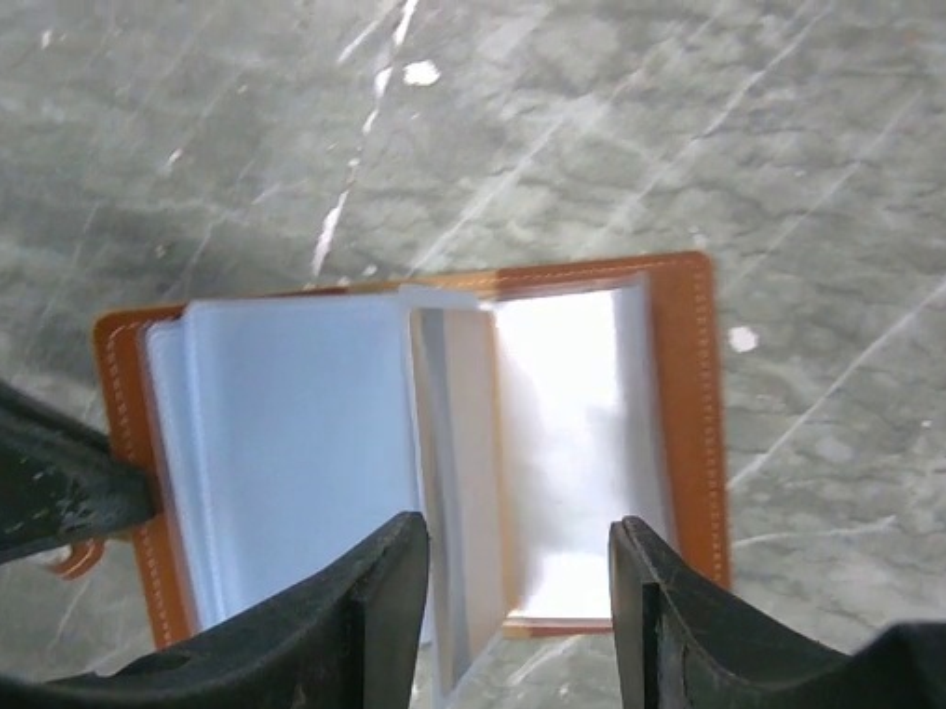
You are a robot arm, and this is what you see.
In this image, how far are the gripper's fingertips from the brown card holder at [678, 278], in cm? 8.5
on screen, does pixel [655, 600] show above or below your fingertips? below
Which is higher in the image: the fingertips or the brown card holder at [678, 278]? the brown card holder at [678, 278]
